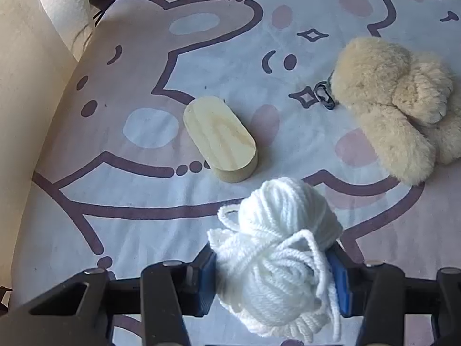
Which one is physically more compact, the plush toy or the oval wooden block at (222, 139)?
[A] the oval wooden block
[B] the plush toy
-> [A] the oval wooden block
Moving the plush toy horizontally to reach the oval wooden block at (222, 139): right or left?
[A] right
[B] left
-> [B] left
